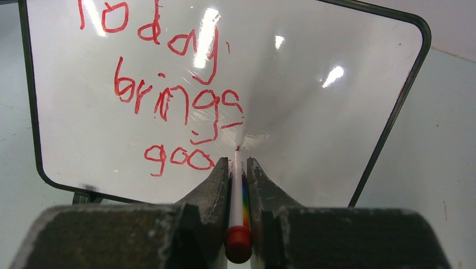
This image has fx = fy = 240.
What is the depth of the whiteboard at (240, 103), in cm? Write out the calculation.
Actual span ≈ 30.4 cm
Opposite edges: (30, 103), (402, 103)
Apparent span = 402 - 30 = 372 px
Depth = focal length · actual span / apparent span = 240 · 30.4 / 372 = 19.6 cm
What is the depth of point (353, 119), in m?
0.193
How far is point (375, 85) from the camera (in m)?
0.182
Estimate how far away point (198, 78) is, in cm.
18.9
